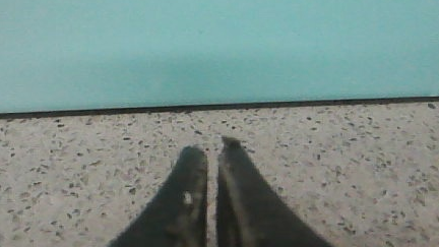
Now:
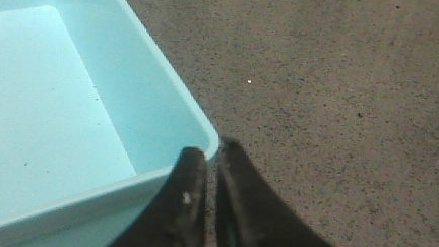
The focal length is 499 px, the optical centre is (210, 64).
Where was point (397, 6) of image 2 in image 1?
out of view
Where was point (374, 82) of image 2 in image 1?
out of view
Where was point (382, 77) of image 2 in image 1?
out of view
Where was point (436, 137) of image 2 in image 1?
out of view
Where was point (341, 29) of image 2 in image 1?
out of view
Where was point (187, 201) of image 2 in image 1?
on the gripper
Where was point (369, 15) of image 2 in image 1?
out of view
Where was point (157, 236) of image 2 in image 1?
on the gripper
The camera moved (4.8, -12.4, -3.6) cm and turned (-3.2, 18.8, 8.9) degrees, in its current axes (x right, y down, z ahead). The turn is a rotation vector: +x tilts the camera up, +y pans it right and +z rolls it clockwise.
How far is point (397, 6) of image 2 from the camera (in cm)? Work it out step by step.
In image 1: out of view, so can't triangulate
Depth by eye ≈ 56.9 cm
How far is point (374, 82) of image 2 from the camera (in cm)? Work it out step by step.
In image 1: out of view, so can't triangulate
Depth by eye ≈ 44.5 cm
